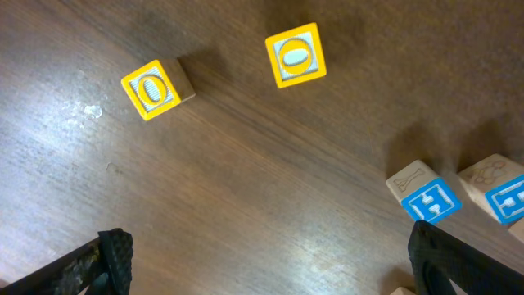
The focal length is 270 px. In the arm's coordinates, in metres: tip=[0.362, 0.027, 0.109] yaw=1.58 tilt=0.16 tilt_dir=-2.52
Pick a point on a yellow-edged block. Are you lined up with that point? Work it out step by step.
Yellow-edged block: pixel (157, 93)
Where the gripper would land: (275, 143)
Gap right in the picture ≈ -0.076 m
Gap up in the picture ≈ 0.041 m
Picture right, in the arm's axes = (cos(yaw), sin(yaw)) = (cos(1.58), sin(1.58)) = (-0.009, 1.000)
Picture up, in the arm's axes = (-sin(yaw), cos(yaw)) = (-1.000, -0.009)
Move = gap right × picture right + gap up × picture up = -0.076 × (-0.009, 1.000) + 0.041 × (-1.000, -0.009) = (-0.040, -0.076) m
Goal = tip + move = (0.362, 0.027) + (-0.040, -0.076) = (0.322, -0.049) m
Distance to move = √((-0.040)² + (-0.076)²) = 0.086 m
Lined up (within 0.02 m)? 0.086 ≥ 0.02, so no
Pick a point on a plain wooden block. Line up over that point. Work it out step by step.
Plain wooden block: pixel (495, 170)
Where the gripper would land: (275, 143)
Gap right in the picture ≈ 0.152 m
Gap up in the picture ≈ -0.007 m
Picture right, in the arm's axes = (cos(yaw), sin(yaw)) = (cos(1.58), sin(1.58)) = (-0.009, 1.000)
Picture up, in the arm's axes = (-sin(yaw), cos(yaw)) = (-1.000, -0.009)
Move = gap right × picture right + gap up × picture up = 0.152 × (-0.009, 1.000) + (-0.007) × (-1.000, -0.009) = (0.006, 0.152) m
Goal = tip + move = (0.362, 0.027) + (0.006, 0.152) = (0.368, 0.179) m
Distance to move = √(0.006² + 0.152²) = 0.152 m
Already lined up (within 0.02 m)? 0.152 ≥ 0.02, so no
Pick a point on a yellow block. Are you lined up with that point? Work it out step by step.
Yellow block: pixel (297, 41)
Where the gripper would land: (275, 143)
Gap right in the picture ≈ 0.012 m
Gap up in the picture ≈ 0.072 m
Picture right, in the arm's axes = (cos(yaw), sin(yaw)) = (cos(1.58), sin(1.58)) = (-0.009, 1.000)
Picture up, in the arm's axes = (-sin(yaw), cos(yaw)) = (-1.000, -0.009)
Move = gap right × picture right + gap up × picture up = 0.012 × (-0.009, 1.000) + 0.072 × (-1.000, -0.009) = (-0.072, 0.011) m
Goal = tip + move = (0.362, 0.027) + (-0.072, 0.011) = (0.290, 0.038) m
Distance to move = √((-0.072)² + 0.011²) = 0.073 m
Lined up (within 0.02 m)? 0.073 ≥ 0.02, so no
